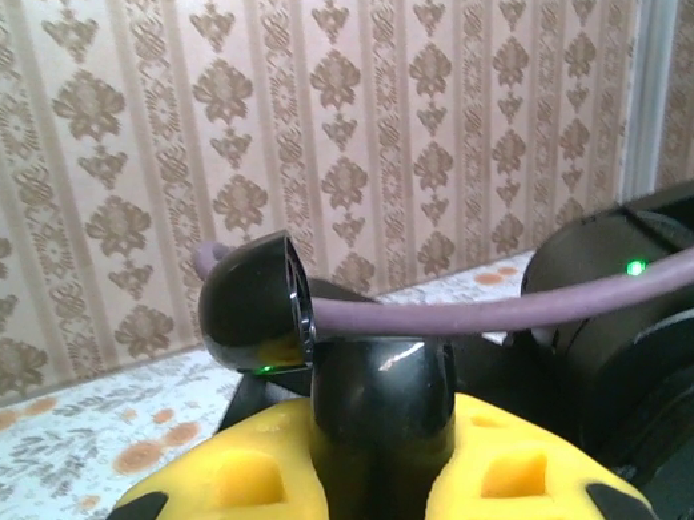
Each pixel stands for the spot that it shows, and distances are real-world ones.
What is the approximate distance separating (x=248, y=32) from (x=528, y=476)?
610 mm

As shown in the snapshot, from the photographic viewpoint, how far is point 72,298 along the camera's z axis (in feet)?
1.985

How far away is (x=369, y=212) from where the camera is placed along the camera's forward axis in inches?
28.69

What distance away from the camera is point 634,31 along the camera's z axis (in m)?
0.824

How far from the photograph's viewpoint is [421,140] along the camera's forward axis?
2.387ft

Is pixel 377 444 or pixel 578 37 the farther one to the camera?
pixel 578 37

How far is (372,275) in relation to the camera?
29.99 inches

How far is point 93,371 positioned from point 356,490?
25.95 inches

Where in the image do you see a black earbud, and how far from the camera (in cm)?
(381,411), 6.5 cm

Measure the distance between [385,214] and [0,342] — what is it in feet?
1.611

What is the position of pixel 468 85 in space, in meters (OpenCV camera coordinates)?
(0.174, -0.251, 0.730)

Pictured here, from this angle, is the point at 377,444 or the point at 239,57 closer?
the point at 377,444

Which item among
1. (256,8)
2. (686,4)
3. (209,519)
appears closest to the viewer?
(209,519)

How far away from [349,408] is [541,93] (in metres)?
0.832

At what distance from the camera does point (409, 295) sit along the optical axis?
0.729 metres

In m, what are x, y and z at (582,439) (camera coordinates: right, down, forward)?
(0.056, 0.043, 0.122)

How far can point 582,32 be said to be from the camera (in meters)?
0.782

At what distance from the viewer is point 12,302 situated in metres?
0.581
